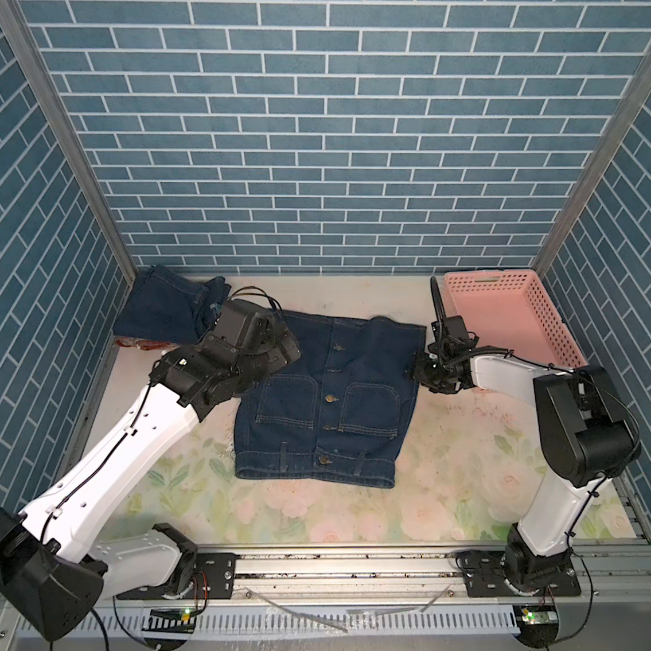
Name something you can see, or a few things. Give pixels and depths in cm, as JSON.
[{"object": "blue denim skirt", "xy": [163, 305], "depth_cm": 106.0}]
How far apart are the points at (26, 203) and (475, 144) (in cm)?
95.7
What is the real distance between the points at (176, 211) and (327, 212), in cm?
39.6
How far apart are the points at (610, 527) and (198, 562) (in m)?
0.78
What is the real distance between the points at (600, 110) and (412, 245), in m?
0.51
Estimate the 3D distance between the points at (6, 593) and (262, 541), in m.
0.46
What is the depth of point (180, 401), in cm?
47.7
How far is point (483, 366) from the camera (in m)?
0.70
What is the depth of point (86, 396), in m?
1.03
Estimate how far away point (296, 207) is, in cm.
110.3
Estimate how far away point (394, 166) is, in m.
1.01
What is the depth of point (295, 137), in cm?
95.4
